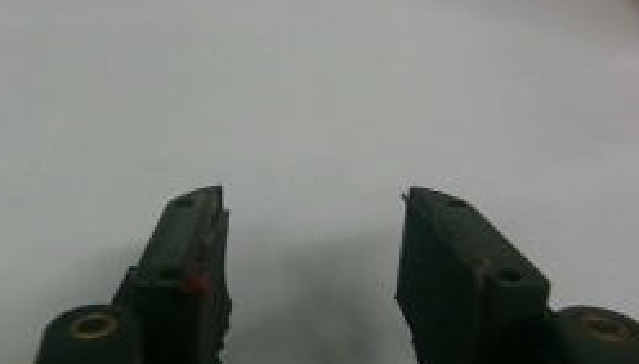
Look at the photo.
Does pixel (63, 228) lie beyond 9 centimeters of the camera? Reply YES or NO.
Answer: YES
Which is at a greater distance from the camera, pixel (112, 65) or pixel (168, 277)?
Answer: pixel (112, 65)
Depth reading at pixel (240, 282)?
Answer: 12.8 centimeters
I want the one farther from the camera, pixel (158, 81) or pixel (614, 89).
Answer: pixel (614, 89)
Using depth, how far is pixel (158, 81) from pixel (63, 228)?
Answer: 5.4 centimeters
